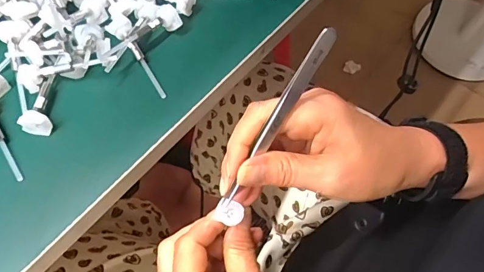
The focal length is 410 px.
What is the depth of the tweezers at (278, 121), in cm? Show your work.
Edge pixels: (333, 28), (224, 203)
Real span across the view: about 12.3 cm
Apparent span = sqrt((333 - 224)^2 + (203 - 28)^2) = 206 px
Distance from the camera = focal length * real span / apparent span = 410 * 12.3 / 206 = 24.5 cm
